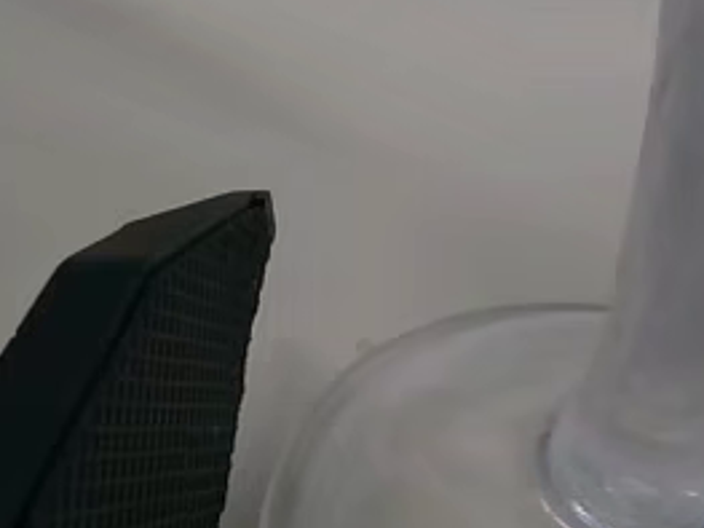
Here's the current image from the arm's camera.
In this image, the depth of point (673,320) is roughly 8.0cm.
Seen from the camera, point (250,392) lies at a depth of 12.5cm.
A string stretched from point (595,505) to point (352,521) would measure 2.5cm.
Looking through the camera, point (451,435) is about 11.8cm away.
